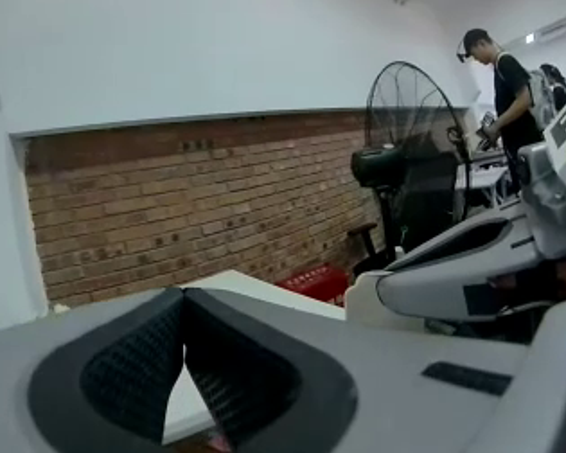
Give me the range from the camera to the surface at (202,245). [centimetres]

roughly 126.8cm

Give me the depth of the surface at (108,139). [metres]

roughly 0.946m

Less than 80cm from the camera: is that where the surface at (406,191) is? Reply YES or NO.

NO

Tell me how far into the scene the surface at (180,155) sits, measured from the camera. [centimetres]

roughly 117.6cm

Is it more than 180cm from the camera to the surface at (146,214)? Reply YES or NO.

NO

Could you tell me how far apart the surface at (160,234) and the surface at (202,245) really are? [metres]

roughly 0.212m

